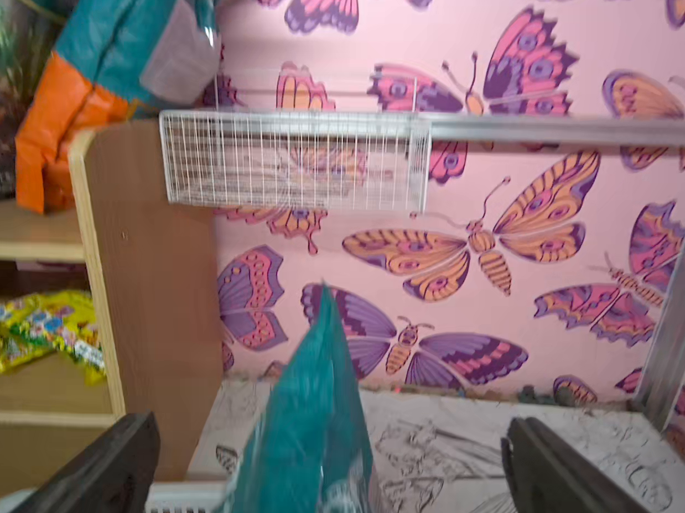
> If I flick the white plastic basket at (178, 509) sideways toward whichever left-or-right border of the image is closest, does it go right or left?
Left
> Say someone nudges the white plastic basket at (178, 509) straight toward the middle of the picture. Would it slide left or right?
Right
